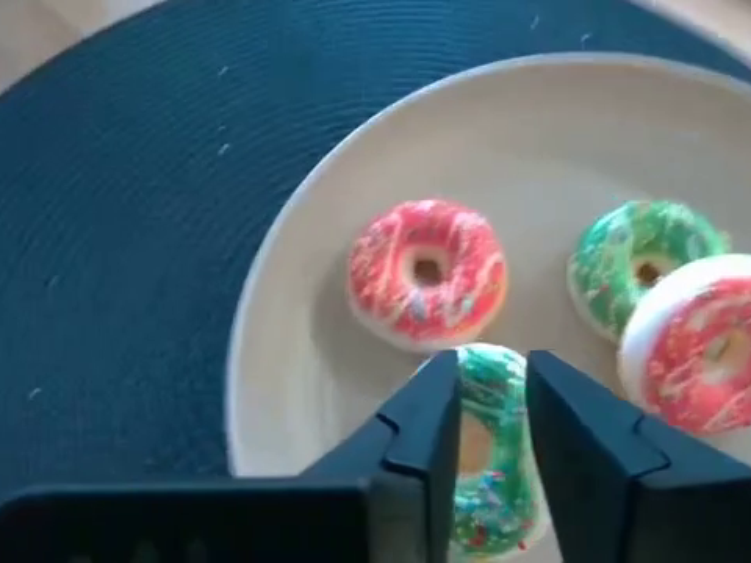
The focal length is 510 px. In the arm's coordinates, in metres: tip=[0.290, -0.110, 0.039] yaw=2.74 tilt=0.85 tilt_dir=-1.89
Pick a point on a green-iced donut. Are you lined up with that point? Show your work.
Green-iced donut: at (496, 454)
Spot straight below the gripper: (500, 380)
Gap right in the picture ≈ -0.001 m
Gap up in the picture ≈ -0.016 m
Picture right, in the arm's axes = (cos(yaw), sin(yaw)) = (cos(2.74), sin(2.74)) = (-0.920, 0.391)
Picture up, in the arm's axes = (-sin(yaw), cos(yaw)) = (-0.391, -0.920)
Move = gap right × picture right + gap up × picture up = -0.001 × (-0.920, 0.391) + (-0.016) × (-0.391, -0.920) = (0.007, 0.014) m
Goal = tip + move = (0.290, -0.110) + (0.007, 0.014) = (0.297, -0.096) m
Distance to move = √(0.007² + 0.014²) = 0.016 m
Lined up (within 0.02 m)? 0.016 < 0.02, so yes
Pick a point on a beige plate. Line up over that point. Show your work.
Beige plate: at (570, 141)
Spot straight below the gripper: (500, 380)
Gap right in the picture ≈ 0.030 m
Gap up in the picture ≈ 0.096 m
Picture right, in the arm's axes = (cos(yaw), sin(yaw)) = (cos(2.74), sin(2.74)) = (-0.920, 0.391)
Picture up, in the arm's axes = (-sin(yaw), cos(yaw)) = (-0.391, -0.920)
Move = gap right × picture right + gap up × picture up = 0.030 × (-0.920, 0.391) + 0.096 × (-0.391, -0.920) = (-0.065, -0.077) m
Goal = tip + move = (0.290, -0.110) + (-0.065, -0.077) = (0.225, -0.187) m
Distance to move = √((-0.065)² + (-0.077)²) = 0.101 m
Lined up to begin with (within 0.02 m)? 0.101 ≥ 0.02, so no
